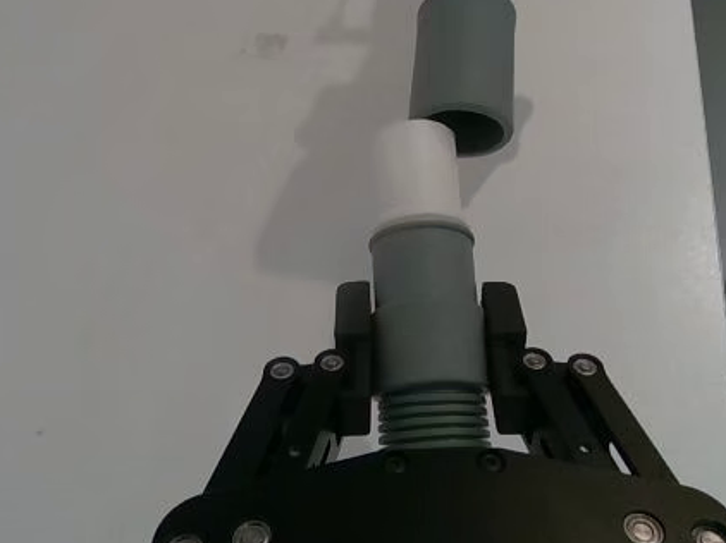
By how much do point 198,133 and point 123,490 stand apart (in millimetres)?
173

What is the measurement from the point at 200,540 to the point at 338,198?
223 mm

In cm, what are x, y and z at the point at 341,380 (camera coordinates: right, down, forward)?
(-0.5, 2.4, 15.3)

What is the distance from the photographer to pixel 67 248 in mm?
326

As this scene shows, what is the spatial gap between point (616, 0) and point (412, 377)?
0.25 meters

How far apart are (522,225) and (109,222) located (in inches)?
7.65

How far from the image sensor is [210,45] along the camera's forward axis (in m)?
0.37

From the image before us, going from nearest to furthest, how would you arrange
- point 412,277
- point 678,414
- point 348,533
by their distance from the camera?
1. point 348,533
2. point 412,277
3. point 678,414

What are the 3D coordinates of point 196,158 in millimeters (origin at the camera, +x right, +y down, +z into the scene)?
(-83, -57, 340)

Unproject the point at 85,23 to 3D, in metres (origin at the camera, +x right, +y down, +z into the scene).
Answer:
(-0.162, -0.145, 0.395)

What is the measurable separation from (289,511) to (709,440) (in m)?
0.18

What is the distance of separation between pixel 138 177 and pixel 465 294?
0.23 meters

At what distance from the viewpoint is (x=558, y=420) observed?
143 mm

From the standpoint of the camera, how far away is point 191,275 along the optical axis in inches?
12.29

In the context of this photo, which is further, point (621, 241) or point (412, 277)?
point (621, 241)

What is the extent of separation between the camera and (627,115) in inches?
11.57

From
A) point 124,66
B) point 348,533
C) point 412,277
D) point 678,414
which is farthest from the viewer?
point 124,66

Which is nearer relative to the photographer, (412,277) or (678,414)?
(412,277)

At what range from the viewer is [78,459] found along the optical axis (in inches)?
11.05

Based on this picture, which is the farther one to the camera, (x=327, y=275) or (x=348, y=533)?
(x=327, y=275)

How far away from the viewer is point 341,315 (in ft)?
0.54

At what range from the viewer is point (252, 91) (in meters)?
0.36

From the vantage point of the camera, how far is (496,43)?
17.2 centimetres
